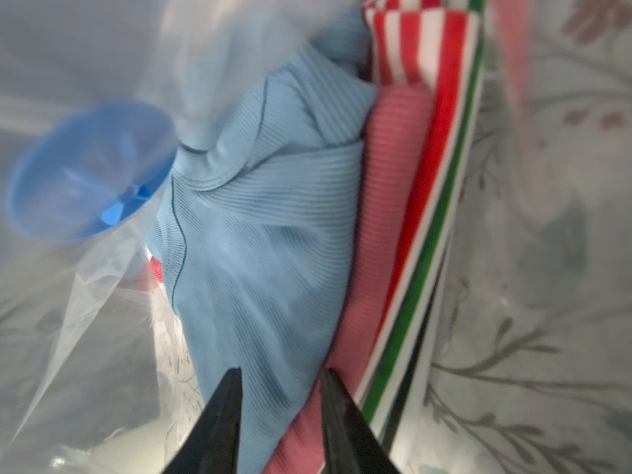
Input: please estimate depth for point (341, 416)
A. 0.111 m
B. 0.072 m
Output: B
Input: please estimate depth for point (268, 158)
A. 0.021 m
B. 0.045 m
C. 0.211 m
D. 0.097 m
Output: D
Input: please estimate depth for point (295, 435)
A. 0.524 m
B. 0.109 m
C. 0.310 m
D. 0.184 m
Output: B
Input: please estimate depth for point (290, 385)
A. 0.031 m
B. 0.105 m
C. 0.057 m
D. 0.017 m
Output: B
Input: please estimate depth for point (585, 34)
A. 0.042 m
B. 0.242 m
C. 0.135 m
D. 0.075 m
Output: D
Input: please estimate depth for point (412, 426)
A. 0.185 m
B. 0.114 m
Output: B
